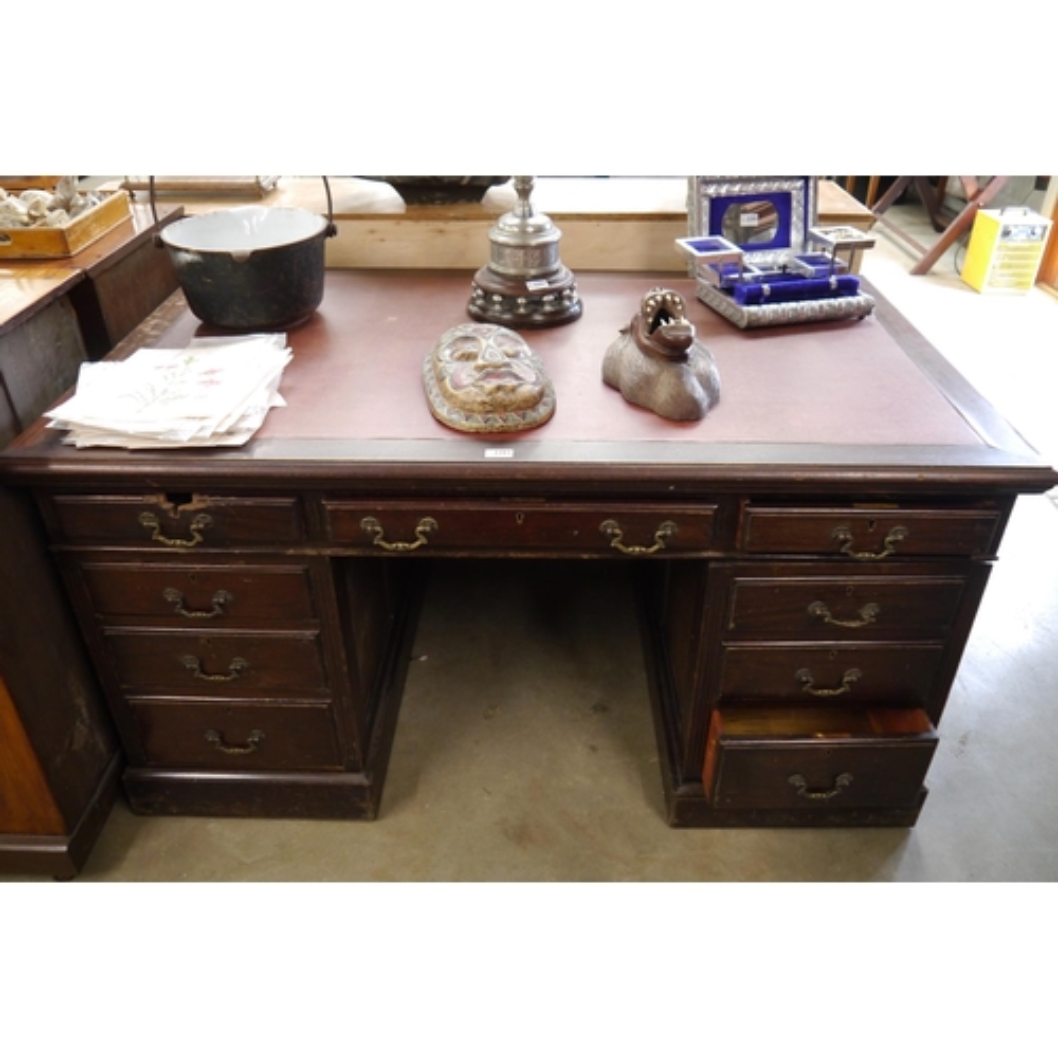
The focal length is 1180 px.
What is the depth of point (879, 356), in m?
2.047
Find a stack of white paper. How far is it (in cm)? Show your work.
Position in the image: (176, 394)
Opposite edges: (49, 424), (282, 373)
Size in pixels = sqrt((282 - 49)^2 + (424 - 373)^2) = 239 px
Real size ≈ 36.7 cm
Depth = focal length * real size / size in pixels = 1180 * 36.7 / 239 = 181.2 cm
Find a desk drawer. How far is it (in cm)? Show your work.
Position in the image: (519, 525)
Opposite edges: (329, 525), (709, 530)
Size in pixels = sqrt((709 - 329)^2 + (530 - 525)^2) = 380 px
Real size ≈ 58.0 cm
Depth = focal length * real size / size in pixels = 1180 * 58.0 / 380 = 180.1 cm
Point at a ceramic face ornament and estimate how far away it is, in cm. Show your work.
Position in the image: (487, 381)
Opposite edges: (426, 358), (553, 405)
Size in pixels = sqrt((553 - 426)^2 + (405 - 358)^2) = 135 px
Real size ≈ 20.8 cm
Depth = focal length * real size / size in pixels = 1180 * 20.8 / 135 = 181.8 cm
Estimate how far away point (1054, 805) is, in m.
2.181
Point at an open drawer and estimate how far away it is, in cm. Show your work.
Position in the image: (817, 758)
Opposite edges: (705, 760), (932, 754)
Size in pixels = sqrt((932 - 705)^2 + (760 - 754)^2) = 227 px
Real size ≈ 38.1 cm
Depth = focal length * real size / size in pixels = 1180 * 38.1 / 227 = 198.1 cm
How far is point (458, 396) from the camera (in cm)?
180.4
